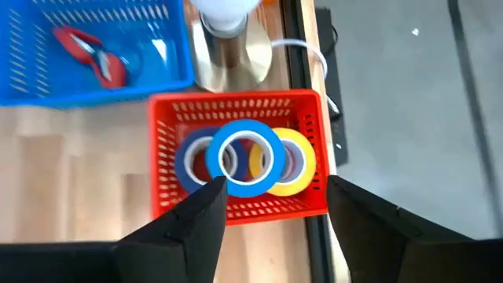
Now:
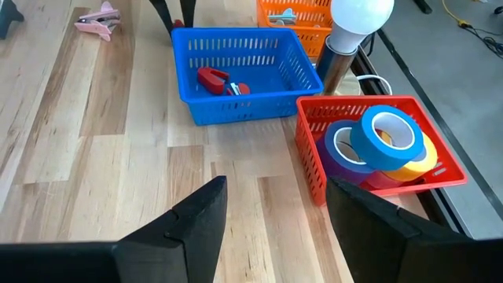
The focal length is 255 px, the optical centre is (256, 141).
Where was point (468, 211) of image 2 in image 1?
[449, 145]
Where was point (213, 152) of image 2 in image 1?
[74, 143]
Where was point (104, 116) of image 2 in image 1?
out of view
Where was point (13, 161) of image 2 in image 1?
out of view
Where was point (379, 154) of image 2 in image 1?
hidden
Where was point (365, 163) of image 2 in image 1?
hidden
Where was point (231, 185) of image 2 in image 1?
[90, 182]
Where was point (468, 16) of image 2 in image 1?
out of view
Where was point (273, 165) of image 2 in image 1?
[143, 160]
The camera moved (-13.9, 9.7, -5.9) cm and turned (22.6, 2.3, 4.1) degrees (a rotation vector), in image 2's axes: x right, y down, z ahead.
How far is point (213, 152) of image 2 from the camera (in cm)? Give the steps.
In image 1: (74, 143)
Lens distortion: small
Without the rotation = (74, 143) rotated by (-22.6, -2.3, -4.1) degrees = (43, 267)
Shift in x = 43 - 213 = -170 px
Pixels from centre = 43 - 256 = -213 px
Depth = (focal length · move right - pixels from centre · move ahead) / shift = (255 · (-13.9) - (-213) · (-5.9)) / (-170) = (-3544.5 - 1256.7) / (-170) = -4801.2 / (-170) = 28.2 cm
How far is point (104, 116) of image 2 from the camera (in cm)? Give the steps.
In image 1: out of view, so can't triangulate
Depth by eye ≈ 27.8 cm
